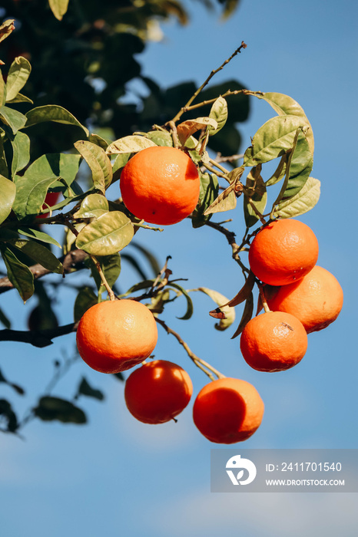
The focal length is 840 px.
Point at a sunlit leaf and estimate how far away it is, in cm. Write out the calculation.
Pixel: (273, 140)
Edge pixels: (243, 165), (300, 117)
Apparent span = sqrt((300 - 243)^2 + (165 - 117)^2) = 75 px
Physical span ≈ 6.4 cm
Depth = focal length * physical span / apparent span = 840 * 6.4 / 75 = 71.7 cm
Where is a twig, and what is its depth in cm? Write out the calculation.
Pixel: (206, 84)
Edge pixels: (173, 121), (243, 42)
Apparent span = sqrt((243 - 173)^2 + (121 - 42)^2) = 106 px
Physical span ≈ 9.6 cm
Depth = focal length * physical span / apparent span = 840 * 9.6 / 106 = 76.1 cm
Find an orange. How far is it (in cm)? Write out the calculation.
Pixel: (116, 335)
Edge pixels: (78, 350), (154, 321)
Apparent span = sqrt((154 - 78)^2 + (350 - 321)^2) = 81 px
Physical span ≈ 6.8 cm
Depth = focal length * physical span / apparent span = 840 * 6.8 / 81 = 70.5 cm
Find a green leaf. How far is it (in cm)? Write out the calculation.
Pixel: (298, 167)
Edge pixels: (290, 197), (304, 135)
Apparent span = sqrt((304 - 290)^2 + (197 - 135)^2) = 64 px
Physical span ≈ 5.4 cm
Depth = focal length * physical span / apparent span = 840 * 5.4 / 64 = 70.9 cm
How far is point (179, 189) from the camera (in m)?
0.686
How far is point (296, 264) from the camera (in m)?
0.712
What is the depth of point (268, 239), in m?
0.712
